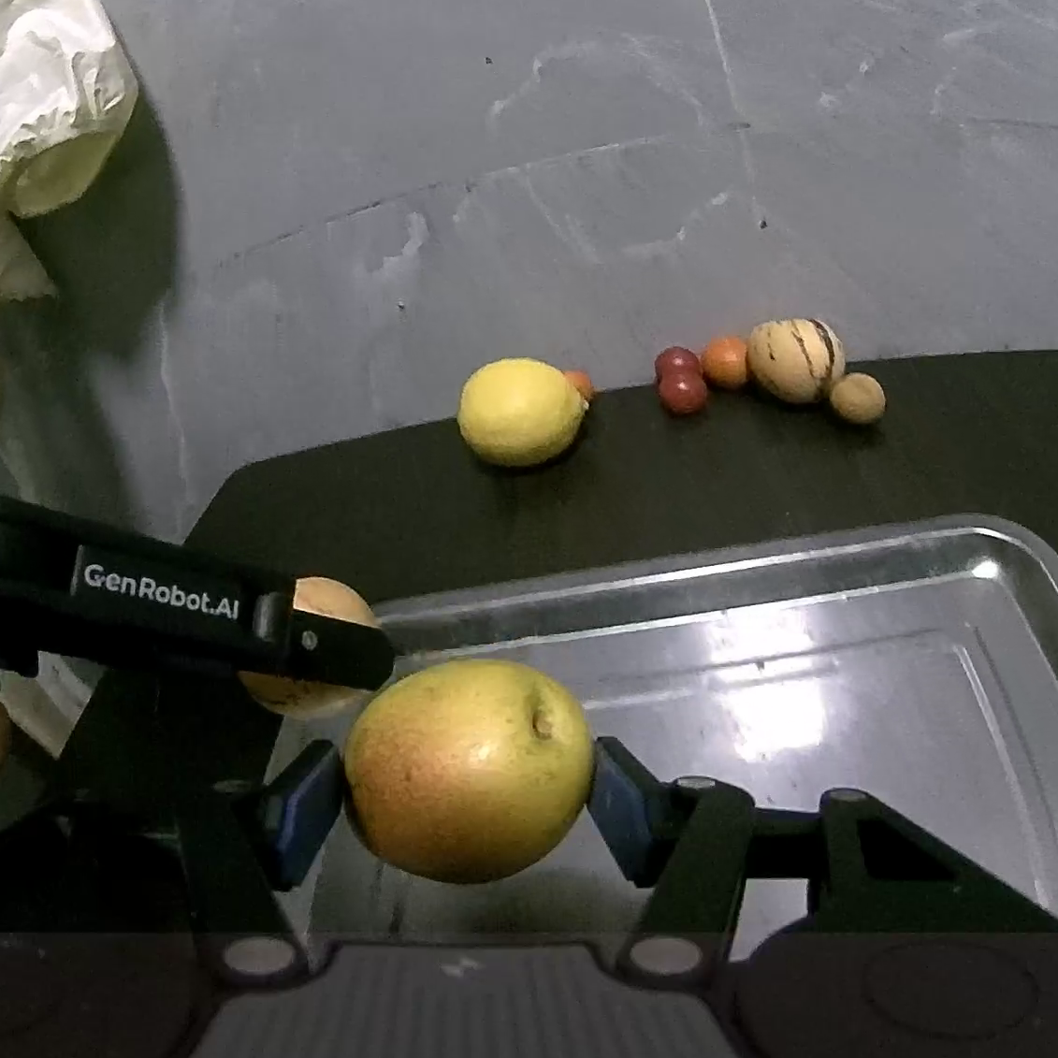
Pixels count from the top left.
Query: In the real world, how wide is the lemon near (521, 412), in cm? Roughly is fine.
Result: around 6 centimetres
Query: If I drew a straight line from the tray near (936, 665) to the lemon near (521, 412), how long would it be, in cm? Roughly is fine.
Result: around 21 centimetres
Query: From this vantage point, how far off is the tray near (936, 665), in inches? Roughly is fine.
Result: around 8 inches
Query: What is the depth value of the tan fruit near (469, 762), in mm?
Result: around 117 millimetres
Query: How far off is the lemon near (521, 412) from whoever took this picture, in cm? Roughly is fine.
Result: around 32 centimetres
